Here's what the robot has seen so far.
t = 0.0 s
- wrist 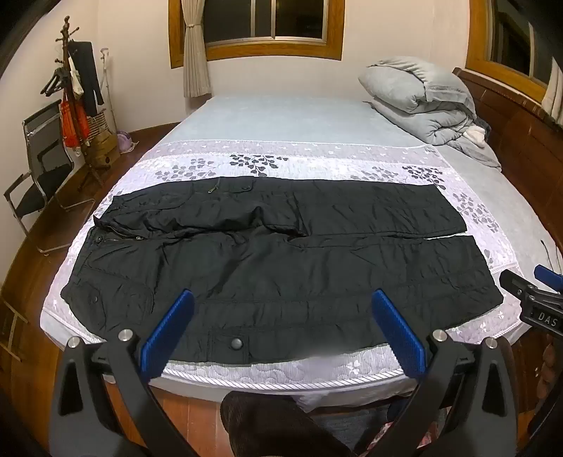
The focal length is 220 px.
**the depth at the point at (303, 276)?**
Along the camera's viewing axis, the point at (303, 276) is 33.2 cm out.

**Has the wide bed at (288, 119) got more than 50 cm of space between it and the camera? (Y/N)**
Y

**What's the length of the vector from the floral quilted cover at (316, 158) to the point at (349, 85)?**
The distance separating the floral quilted cover at (316, 158) and the point at (349, 85) is roughly 165.8 cm.

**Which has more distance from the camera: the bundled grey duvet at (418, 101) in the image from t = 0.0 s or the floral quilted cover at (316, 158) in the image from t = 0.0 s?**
Of the floral quilted cover at (316, 158) in the image from t = 0.0 s and the bundled grey duvet at (418, 101) in the image from t = 0.0 s, the one sitting further away is the bundled grey duvet.

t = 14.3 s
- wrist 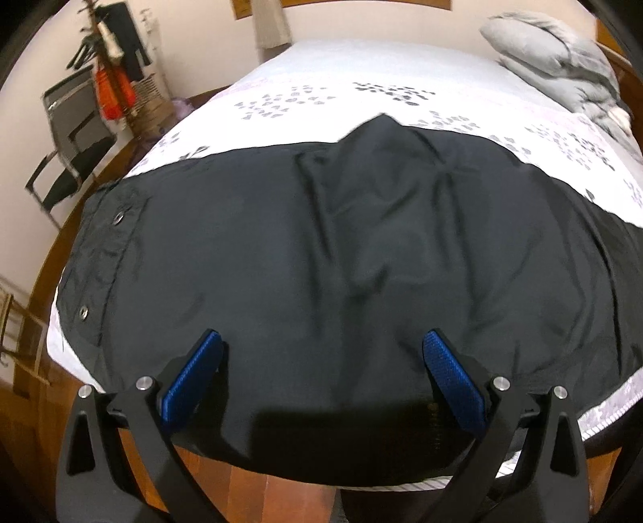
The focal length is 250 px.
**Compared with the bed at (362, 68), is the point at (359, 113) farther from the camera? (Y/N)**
N

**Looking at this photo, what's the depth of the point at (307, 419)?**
The camera sees the point at (307, 419) at a depth of 9.5 cm.

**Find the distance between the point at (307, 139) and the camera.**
The point at (307, 139) appears at a camera distance of 27.4 cm.

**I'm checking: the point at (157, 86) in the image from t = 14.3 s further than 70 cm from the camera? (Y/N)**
Y

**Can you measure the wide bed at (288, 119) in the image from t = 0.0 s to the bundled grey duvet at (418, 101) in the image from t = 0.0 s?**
The wide bed at (288, 119) in the image from t = 0.0 s and the bundled grey duvet at (418, 101) in the image from t = 0.0 s sit about 72.0 cm from each other.

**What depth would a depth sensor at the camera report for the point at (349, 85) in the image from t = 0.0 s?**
In camera coordinates, the point at (349, 85) in the image from t = 0.0 s has a depth of 169.3 cm.

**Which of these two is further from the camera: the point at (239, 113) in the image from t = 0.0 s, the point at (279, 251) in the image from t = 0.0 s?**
When the point at (239, 113) in the image from t = 0.0 s and the point at (279, 251) in the image from t = 0.0 s are compared by camera distance, the farther is the point at (239, 113) in the image from t = 0.0 s.

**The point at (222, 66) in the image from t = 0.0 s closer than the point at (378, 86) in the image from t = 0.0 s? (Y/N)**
N

